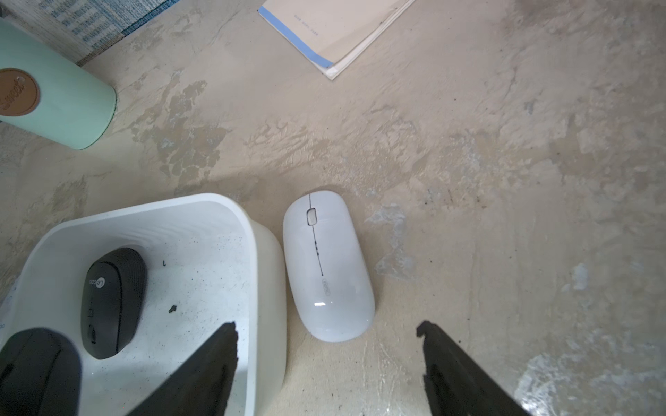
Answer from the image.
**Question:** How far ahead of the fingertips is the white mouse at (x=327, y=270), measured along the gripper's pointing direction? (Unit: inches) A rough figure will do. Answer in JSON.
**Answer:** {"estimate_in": 3}

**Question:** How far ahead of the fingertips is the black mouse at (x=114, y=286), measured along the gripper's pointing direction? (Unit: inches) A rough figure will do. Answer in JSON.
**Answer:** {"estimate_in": 4}

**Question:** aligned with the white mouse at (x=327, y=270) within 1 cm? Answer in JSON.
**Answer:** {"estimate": false}

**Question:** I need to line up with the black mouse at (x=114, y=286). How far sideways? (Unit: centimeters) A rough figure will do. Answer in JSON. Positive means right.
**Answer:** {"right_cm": -21}

